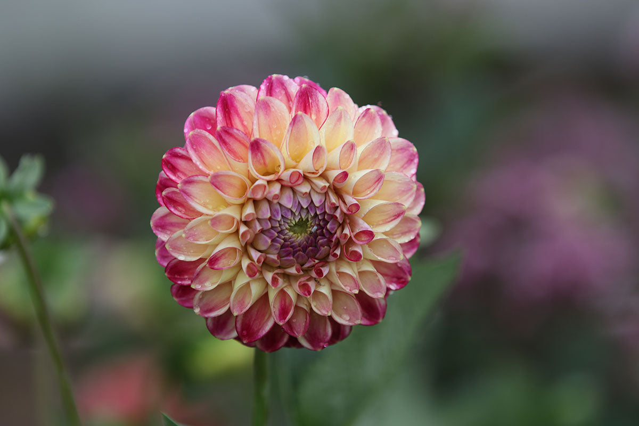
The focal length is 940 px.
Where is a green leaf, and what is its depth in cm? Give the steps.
Position in the image: (32, 207)
Edges: (13, 211), (52, 204)
Size in the image = √((52 - 13)² + (211 - 204)²) = 40 px
Actual size ≈ 1.5 cm
Distance = focal length × actual size / size in the image = 940 × 1.5 / 40 = 35.2 cm
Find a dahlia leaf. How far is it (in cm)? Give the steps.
Position in the image: (26, 174)
Edges: (11, 192), (41, 156)
Size in the image = √((41 - 11)² + (192 - 156)²) = 47 px
Actual size ≈ 1.9 cm
Distance = focal length × actual size / size in the image = 940 × 1.9 / 47 = 38.0 cm
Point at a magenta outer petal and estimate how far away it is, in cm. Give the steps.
Position in the image: (255, 321)
Edges: (242, 341), (268, 295)
Size in the image = √((268 - 242)² + (341 - 295)²) = 53 px
Actual size ≈ 1.8 cm
Distance = focal length × actual size / size in the image = 940 × 1.8 / 53 = 31.9 cm
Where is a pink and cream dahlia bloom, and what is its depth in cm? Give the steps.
Position in the image: (287, 214)
Edges: (210, 332), (358, 107)
Size in the image = √((358 - 210)² + (332 - 107)²) = 269 px
Actual size ≈ 9.0 cm
Distance = focal length × actual size / size in the image = 940 × 9.0 / 269 = 31.4 cm
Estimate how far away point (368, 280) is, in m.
0.319
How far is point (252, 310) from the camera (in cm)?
31.7
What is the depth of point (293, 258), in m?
0.318
